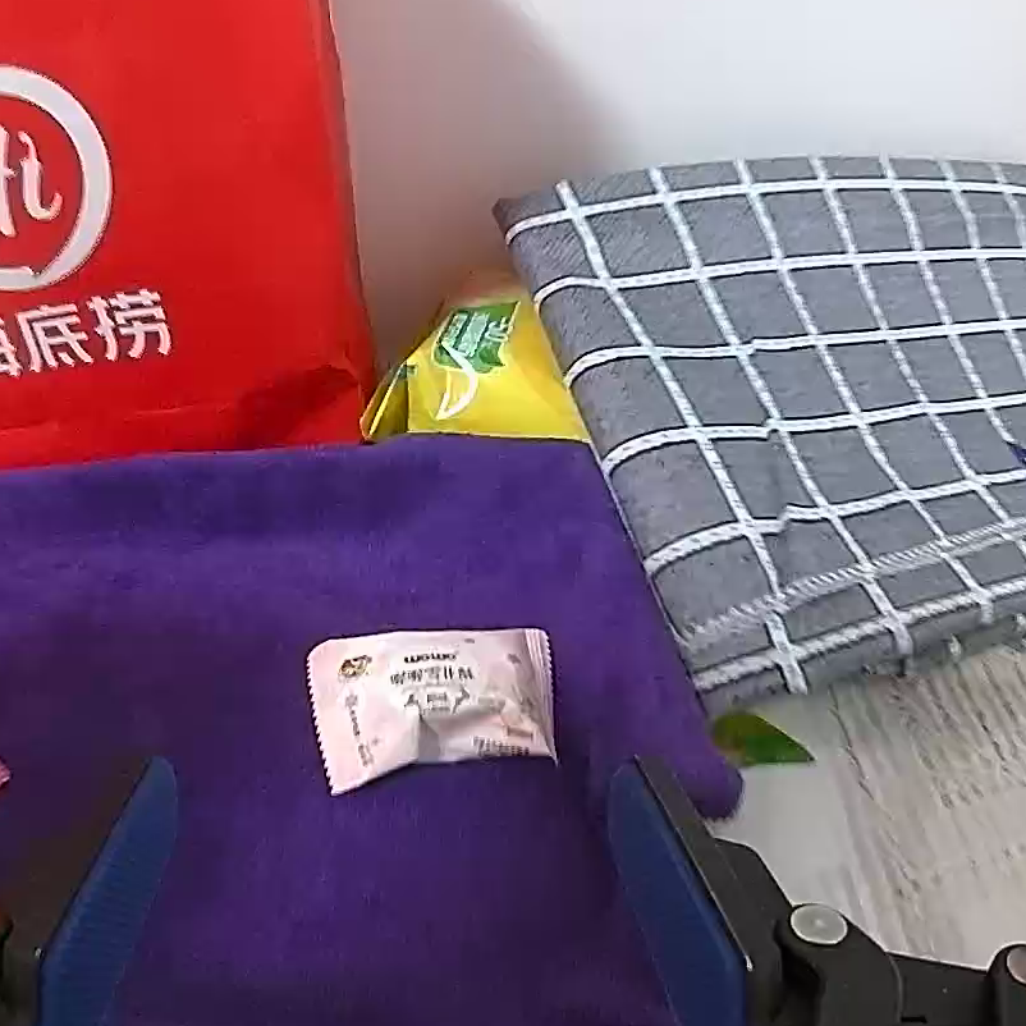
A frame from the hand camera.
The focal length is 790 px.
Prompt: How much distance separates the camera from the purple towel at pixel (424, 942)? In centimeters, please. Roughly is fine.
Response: 19 centimeters.

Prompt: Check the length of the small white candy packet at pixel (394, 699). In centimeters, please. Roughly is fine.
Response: 7 centimeters.

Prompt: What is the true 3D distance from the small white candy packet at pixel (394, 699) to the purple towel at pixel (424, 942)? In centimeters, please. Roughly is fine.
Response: 7 centimeters.

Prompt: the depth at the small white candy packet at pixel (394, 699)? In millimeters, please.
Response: 229 millimeters.

